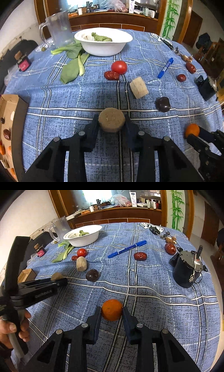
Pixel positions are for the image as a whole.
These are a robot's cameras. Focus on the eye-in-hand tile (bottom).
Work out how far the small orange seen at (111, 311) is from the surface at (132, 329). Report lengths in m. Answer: ~0.042 metres.
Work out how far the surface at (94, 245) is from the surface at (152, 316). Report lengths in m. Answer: ~0.273 metres.
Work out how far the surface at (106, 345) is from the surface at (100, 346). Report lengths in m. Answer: ~0.011 metres.
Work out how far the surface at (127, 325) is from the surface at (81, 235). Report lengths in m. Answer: ~0.334 metres.
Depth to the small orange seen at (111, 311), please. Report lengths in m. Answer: ~0.107 metres.
